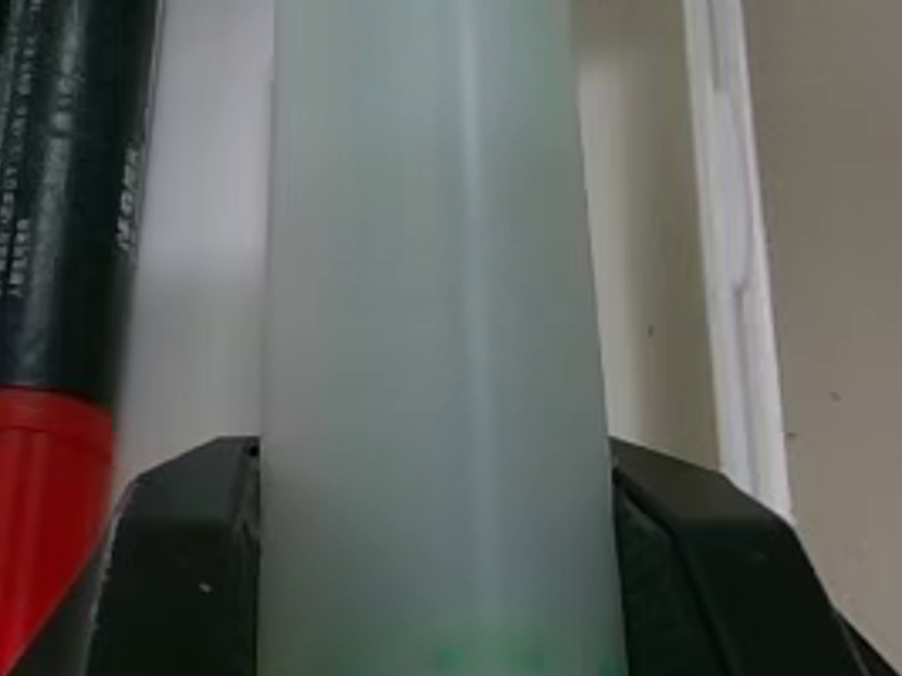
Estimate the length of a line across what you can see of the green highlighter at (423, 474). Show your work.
Actual size ≈ 2.3 cm
Opposite edges: (261, 474), (609, 474)
Size in pixels = 609 - 261 = 348 px
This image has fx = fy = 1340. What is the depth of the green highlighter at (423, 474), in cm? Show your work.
Distance = focal length · actual size / size in pixels = 1340 · 2.3 / 348 = 8.9 cm
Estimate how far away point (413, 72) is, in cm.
10.0
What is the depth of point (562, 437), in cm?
8.7
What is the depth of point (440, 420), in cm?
8.6
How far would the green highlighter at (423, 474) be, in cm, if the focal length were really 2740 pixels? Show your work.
Distance = focal length · actual size / size in pixels = 2740 · 2.3 / 348 = 18.1 cm
